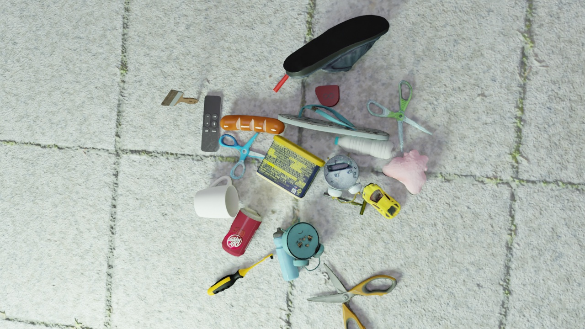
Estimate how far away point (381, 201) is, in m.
0.971
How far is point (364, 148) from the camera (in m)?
0.976
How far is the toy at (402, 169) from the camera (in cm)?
97.6
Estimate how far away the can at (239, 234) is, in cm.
104.3
